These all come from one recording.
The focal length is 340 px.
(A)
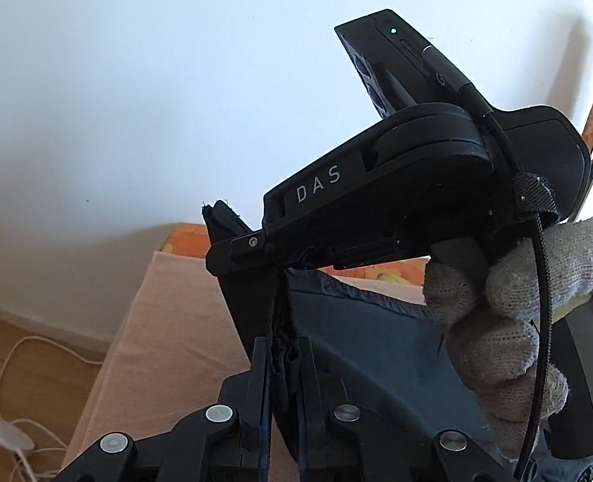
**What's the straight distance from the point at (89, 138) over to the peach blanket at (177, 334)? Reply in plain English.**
Around 12.6 inches.

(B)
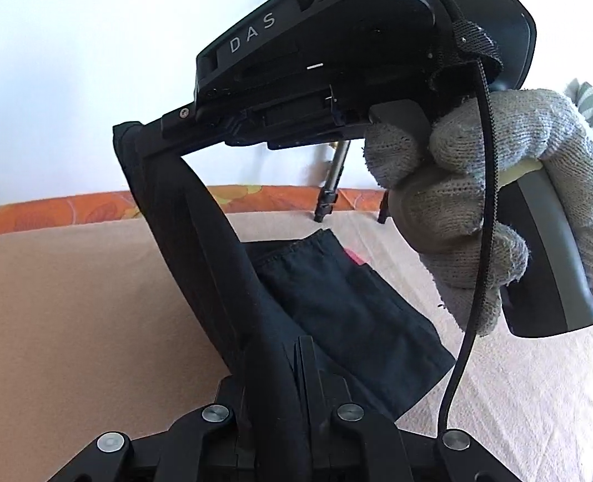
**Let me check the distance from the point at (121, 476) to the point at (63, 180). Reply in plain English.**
The distance is about 23.4 inches.

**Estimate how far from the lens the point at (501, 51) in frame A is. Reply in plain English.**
The camera is 14.4 inches from the point at (501, 51) in frame A.

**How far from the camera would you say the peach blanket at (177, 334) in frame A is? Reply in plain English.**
The peach blanket at (177, 334) in frame A sits about 12.8 inches away.

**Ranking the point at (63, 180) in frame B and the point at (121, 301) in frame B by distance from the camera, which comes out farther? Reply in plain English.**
Farther: the point at (63, 180) in frame B

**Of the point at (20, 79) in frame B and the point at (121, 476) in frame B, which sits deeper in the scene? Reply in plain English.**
Farther: the point at (20, 79) in frame B

